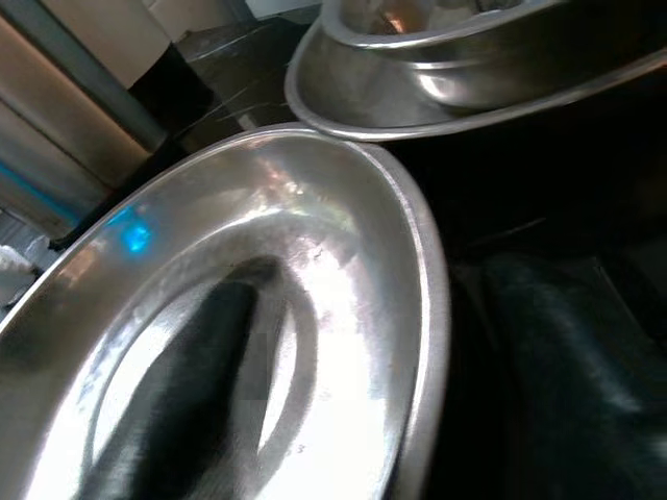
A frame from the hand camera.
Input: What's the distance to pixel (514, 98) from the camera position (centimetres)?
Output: about 12.2cm
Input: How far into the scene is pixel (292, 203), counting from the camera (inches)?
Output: about 6.5in
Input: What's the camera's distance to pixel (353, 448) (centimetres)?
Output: about 10.0cm
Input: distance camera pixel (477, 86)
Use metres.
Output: about 0.127m
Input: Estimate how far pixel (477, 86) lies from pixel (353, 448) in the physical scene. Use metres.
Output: about 0.109m
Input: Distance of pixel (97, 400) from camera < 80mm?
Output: no
